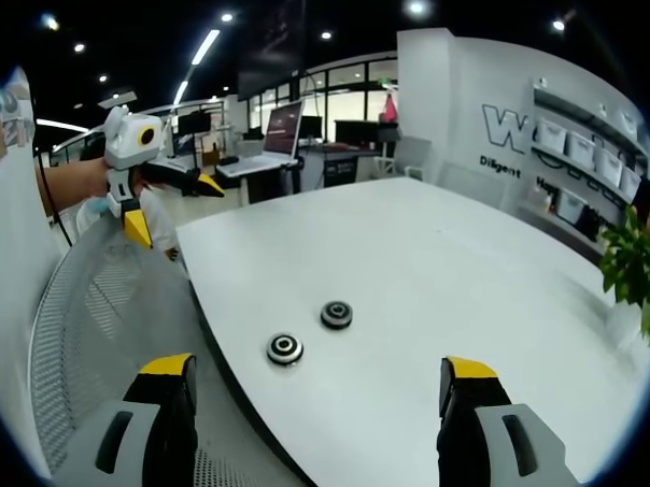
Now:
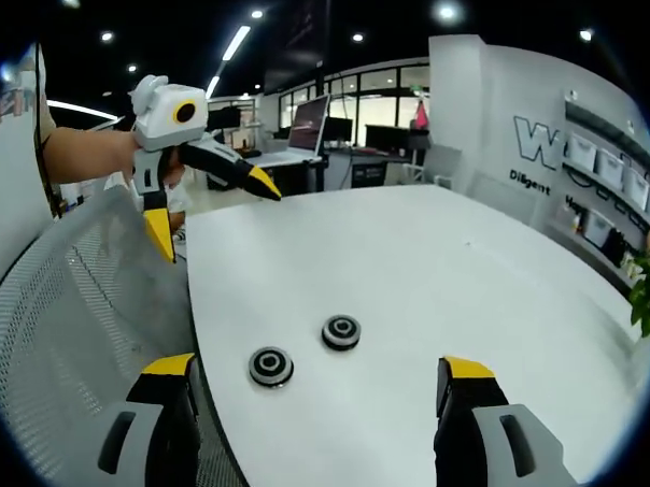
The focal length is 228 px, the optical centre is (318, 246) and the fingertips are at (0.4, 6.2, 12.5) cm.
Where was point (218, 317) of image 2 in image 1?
[229, 309]
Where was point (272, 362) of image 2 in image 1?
[286, 344]
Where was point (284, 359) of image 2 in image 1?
[295, 341]
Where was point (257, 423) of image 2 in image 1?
[280, 396]
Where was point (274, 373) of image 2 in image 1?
[289, 353]
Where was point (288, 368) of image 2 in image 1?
[299, 348]
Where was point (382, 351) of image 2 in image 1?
[372, 327]
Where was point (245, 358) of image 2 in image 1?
[262, 342]
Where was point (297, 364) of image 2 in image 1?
[305, 345]
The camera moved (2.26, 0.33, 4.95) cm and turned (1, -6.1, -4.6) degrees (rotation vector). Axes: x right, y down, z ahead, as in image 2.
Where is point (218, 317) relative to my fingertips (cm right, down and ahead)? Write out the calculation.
In image 1: (229, 309)
Lens distortion: large, but it has little effect on this depth
Corrected for the turn = (229, 309) rotated by (-1, 6.1, 4.6) degrees = (251, 305)
Parallax in x = 251 − 218 = 33 px
Pixels from centre = 251 − 318 = -67 px
Depth = (focal length × move right − pixels from centre × move ahead) / parallax = (228 × 2.26 − (-67) × 4.95) / 33 = (515.28 − (-331.65)) / 33 = 846.93 / 33 = 25.7 cm
Right of the camera ≈ -12.4 cm
Down from the camera ≈ 8.9 cm
From the fingertips = (right, down, depth) − fingertips = (-12.4, 8.9, 25.7) − (0.4, 6.2, 12.5) = (-12.8, 2.7, 13.2) cm
Would the fingertips close on that exact spot? no
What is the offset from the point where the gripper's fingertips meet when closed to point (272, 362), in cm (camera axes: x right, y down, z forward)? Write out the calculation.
In image 1: (286, 344)
Lens distortion: large, but it has little effect on this depth
Corrected for the turn = (286, 344) rotated by (-1, 6.1, 4.6) degrees = (302, 346)
Parallax in x = 302 − 272 = 30 px
Pixels from centre = 302 − 318 = -16 px
Depth = (focal length × move right − pixels from centre × move ahead) / parallax = (228 × 2.26 − (-16) × 4.95) / 30 = (515.28 − (-79.2)) / 30 = 594.48 / 30 = 19.8 cm
Right of the camera ≈ -4.4 cm
Down from the camera ≈ 11.3 cm
From the fingertips = (right, down, depth) − fingertips = (-4.4, 11.3, 19.8) − (0.4, 6.2, 12.5) = (-4.8, 5.1, 7.3) cm
Would the fingertips close on that exact spot? no
